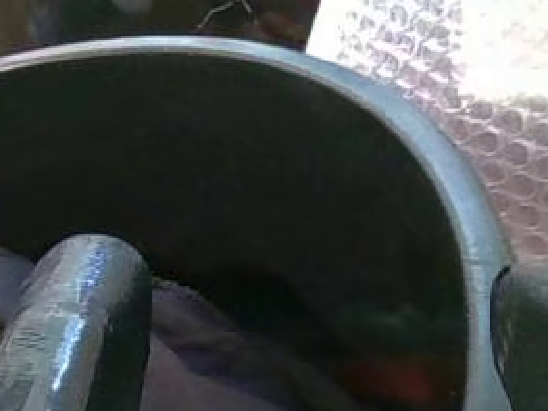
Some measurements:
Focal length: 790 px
Where along the depth axis is the point at 337,335, counting from the camera?
A. 10 inches
B. 17 inches
A
The point at 456,204 — depth?
A. 13 inches
B. 7 inches
C. 3 inches
D. 2 inches
B
Okay, how far behind the point at 433,160 does the point at 518,114 sit?
A. 1 inch
B. 2 inches
B
The point at 193,64 — depth?
A. 4 inches
B. 10 inches
C. 21 inches
B
Which one is closer to the lens, the point at 172,337 or the point at 149,48, in this image?
A. the point at 172,337
B. the point at 149,48
A
Please compute the straight-line distance between the point at 433,160 and the point at 172,337.
A. 1 inch
B. 2 inches
C. 3 inches
C
